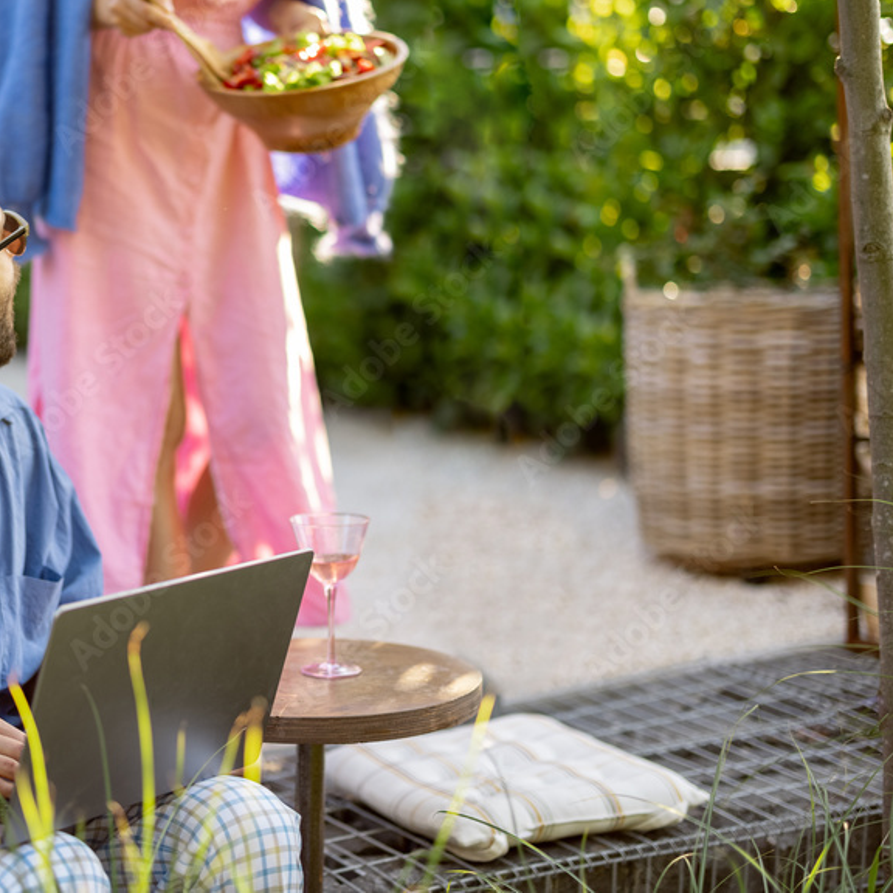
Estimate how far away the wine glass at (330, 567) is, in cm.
181.0
